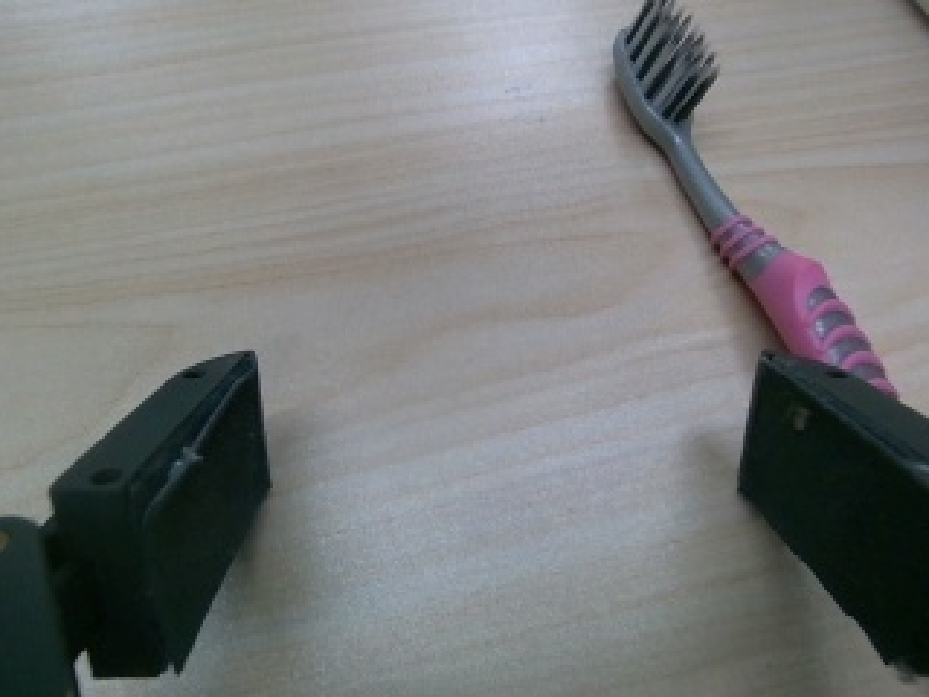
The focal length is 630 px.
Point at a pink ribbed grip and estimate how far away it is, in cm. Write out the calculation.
Position in the image: (823, 335)
Edges: (780, 332), (833, 291)
Span in pixels = sqrt((833 - 780)^2 + (332 - 291)^2) = 67 px
Actual span ≈ 1.1 cm
Depth = focal length * actual span / span in pixels = 630 * 1.1 / 67 = 10.3 cm
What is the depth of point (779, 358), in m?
0.084
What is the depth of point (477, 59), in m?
0.151
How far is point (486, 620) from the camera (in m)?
0.094
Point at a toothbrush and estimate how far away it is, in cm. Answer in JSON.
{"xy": [663, 59], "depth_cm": 13.1}
